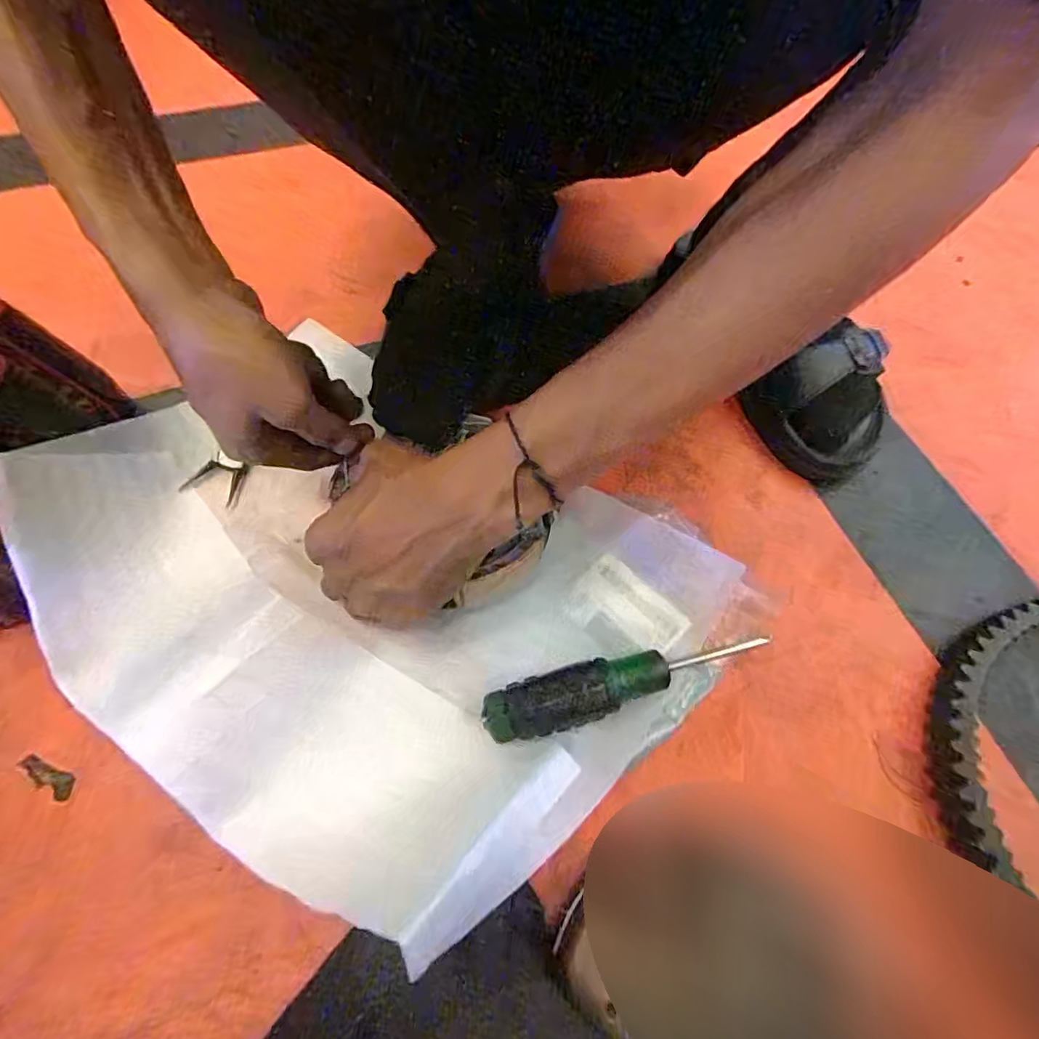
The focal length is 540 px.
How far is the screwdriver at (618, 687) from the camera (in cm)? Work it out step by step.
Opposite edges: (483, 726), (767, 638)
Actual size across the line of sight ≈ 17.5 cm
Apparent size = sqrt((767 - 483)^2 + (726 - 638)^2) = 297 px
Distance = focal length * actual size / apparent size = 540 * 17.5 / 297 = 31.8 cm
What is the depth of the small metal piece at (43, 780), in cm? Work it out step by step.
Opposite edges: (17, 764), (72, 792)
Actual size across the line of sight ≈ 3.4 cm
Apparent size = sqrt((72 - 17)^2 + (792 - 764)^2) = 62 px
Distance = focal length * actual size / apparent size = 540 * 3.4 / 62 = 29.6 cm
